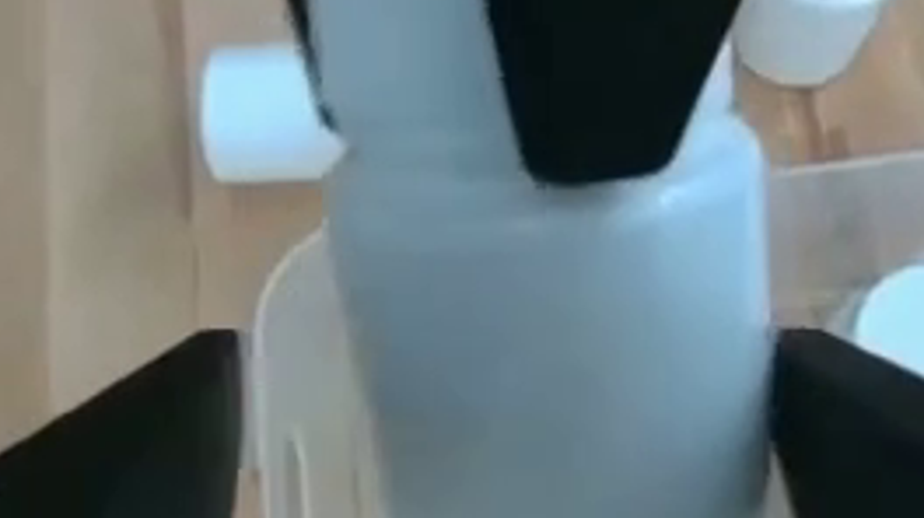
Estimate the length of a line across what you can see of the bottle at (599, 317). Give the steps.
True size ~ 3.2 cm
Edges: (351, 341), (769, 301)
Size in the image = sqrt((769 - 351)**2 + (341 - 301)**2) = 420 px
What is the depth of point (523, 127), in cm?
7.1
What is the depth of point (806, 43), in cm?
32.4
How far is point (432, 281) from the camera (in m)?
0.078
